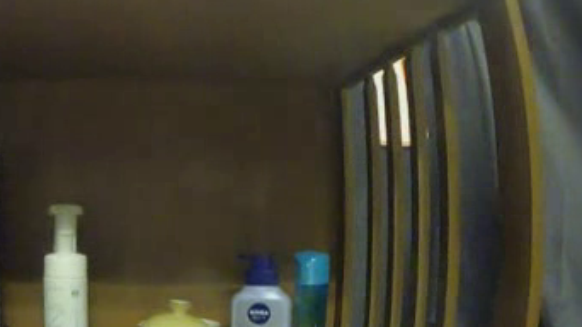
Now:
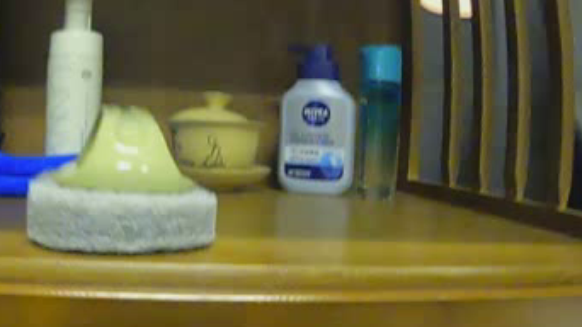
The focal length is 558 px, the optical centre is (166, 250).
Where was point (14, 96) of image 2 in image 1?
[13, 289]
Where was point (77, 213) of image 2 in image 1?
out of view
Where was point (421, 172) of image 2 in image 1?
out of view
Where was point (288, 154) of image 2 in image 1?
out of view
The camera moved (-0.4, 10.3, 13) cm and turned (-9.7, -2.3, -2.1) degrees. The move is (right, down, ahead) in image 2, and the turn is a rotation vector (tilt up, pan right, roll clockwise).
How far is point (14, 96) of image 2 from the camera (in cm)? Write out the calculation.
Match in image 1: (13, 289)
Lens distortion: too large to triangulate
Depth ~ 49.9 cm
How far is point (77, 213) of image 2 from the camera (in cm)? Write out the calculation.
Match in image 1: out of view, so can't triangulate
Depth ~ 19.6 cm
